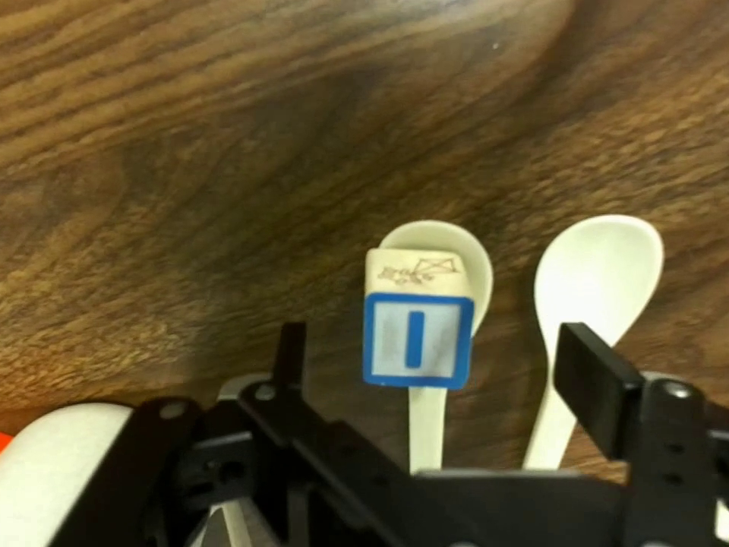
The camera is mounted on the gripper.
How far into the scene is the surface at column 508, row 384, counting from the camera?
200 mm

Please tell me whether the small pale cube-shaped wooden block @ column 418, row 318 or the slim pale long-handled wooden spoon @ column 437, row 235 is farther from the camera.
the slim pale long-handled wooden spoon

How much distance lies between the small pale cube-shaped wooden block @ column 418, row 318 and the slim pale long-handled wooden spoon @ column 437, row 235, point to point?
35 mm

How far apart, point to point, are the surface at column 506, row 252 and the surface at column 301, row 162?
71 mm

